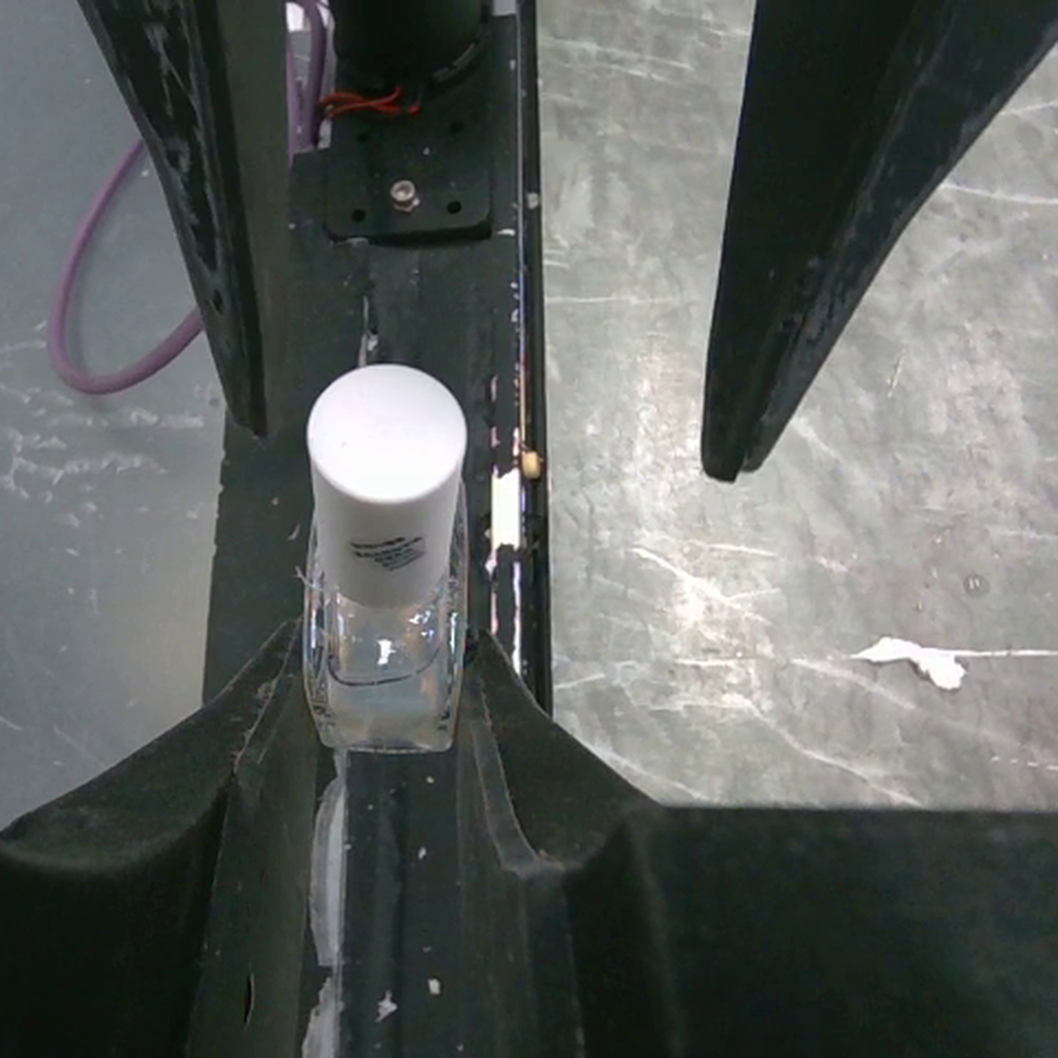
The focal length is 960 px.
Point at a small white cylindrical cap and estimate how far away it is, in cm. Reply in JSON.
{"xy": [386, 430], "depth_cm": 9.3}
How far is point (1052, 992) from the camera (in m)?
0.03
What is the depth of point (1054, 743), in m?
0.30
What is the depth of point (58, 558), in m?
0.38
